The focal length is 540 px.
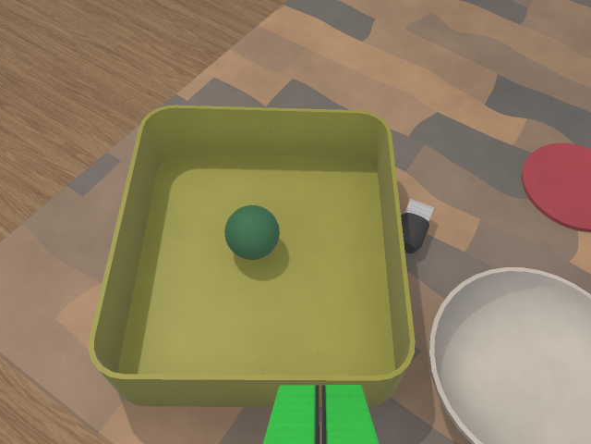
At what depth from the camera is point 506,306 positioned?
1.244 ft

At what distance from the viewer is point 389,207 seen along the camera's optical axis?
15.64 inches

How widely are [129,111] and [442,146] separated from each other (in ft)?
3.368

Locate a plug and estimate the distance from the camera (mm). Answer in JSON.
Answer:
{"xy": [416, 225], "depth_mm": 408}

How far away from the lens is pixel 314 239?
1.374 feet

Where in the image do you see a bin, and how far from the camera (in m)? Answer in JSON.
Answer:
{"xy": [271, 300], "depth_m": 0.390}

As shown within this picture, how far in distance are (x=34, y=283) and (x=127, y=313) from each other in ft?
0.250

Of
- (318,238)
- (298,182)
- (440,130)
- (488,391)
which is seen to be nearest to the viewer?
(488,391)

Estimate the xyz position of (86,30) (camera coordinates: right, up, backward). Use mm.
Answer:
(-567, 520, -1498)

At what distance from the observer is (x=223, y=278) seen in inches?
15.70

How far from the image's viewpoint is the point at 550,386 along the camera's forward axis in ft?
1.166

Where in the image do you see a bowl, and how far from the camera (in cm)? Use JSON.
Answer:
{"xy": [536, 363], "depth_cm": 36.4}

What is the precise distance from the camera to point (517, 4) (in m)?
0.597

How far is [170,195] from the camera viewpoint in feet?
1.443

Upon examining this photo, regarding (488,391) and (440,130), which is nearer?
(488,391)

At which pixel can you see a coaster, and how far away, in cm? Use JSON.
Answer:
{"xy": [576, 187], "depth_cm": 44.9}

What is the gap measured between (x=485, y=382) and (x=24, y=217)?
1064mm

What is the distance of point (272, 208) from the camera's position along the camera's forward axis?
1.424 ft

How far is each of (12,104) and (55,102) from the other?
0.328 ft

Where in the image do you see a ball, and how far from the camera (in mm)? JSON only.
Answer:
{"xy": [252, 232], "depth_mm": 378}

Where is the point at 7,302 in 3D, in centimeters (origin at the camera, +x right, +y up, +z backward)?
(-20.2, -5.6, -39.1)
